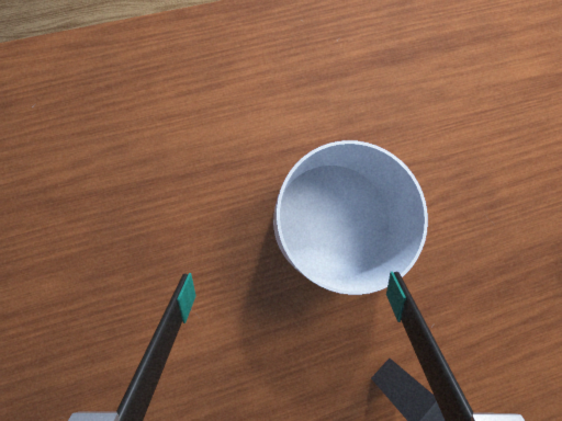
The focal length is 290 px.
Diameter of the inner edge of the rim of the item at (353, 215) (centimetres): 10.2
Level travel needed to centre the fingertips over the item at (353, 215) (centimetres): 6.3
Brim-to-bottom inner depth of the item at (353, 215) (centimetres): 5.3
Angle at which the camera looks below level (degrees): 82
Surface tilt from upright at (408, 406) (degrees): 0
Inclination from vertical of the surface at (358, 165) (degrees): 2
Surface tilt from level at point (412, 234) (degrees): 90
